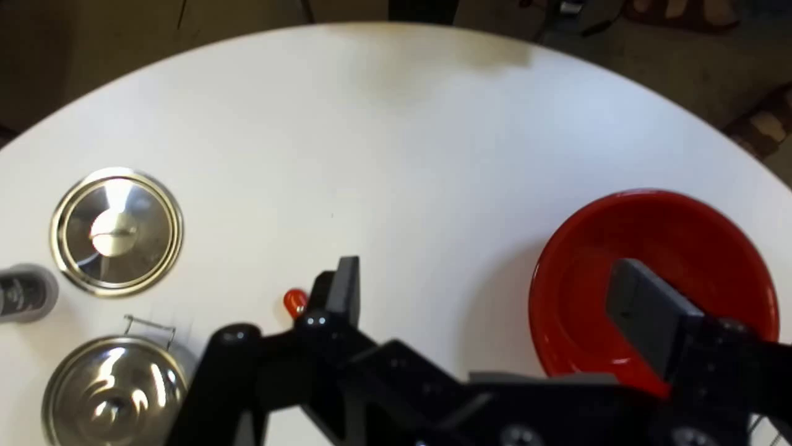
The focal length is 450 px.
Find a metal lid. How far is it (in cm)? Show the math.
Location: (116, 220)
Edges: (87, 290), (145, 176)
Span in the image = √((145 - 87)² + (290 - 176)²) = 128 px
Actual span ≈ 9.9 cm
Depth = focal length × actual span / span in the image = 450 × 9.9 / 128 = 34.8 cm
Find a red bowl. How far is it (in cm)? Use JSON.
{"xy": [647, 225], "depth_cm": 33.2}
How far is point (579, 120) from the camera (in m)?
0.37
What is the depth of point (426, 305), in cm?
35.3
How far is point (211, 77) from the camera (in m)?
0.37
